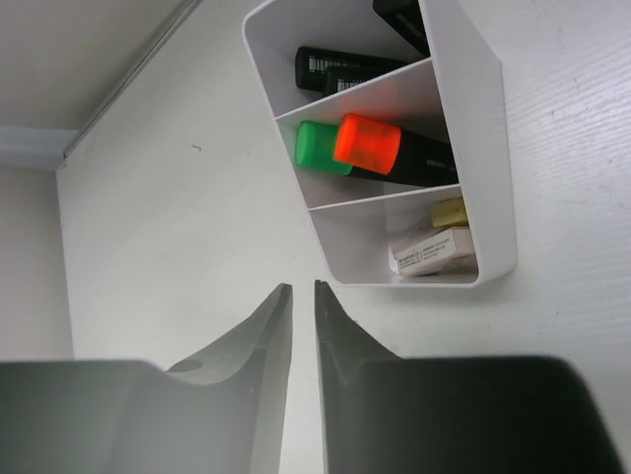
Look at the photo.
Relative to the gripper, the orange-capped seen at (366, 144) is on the right.
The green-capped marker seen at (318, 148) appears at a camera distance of 217mm.
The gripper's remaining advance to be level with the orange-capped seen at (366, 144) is 95mm.
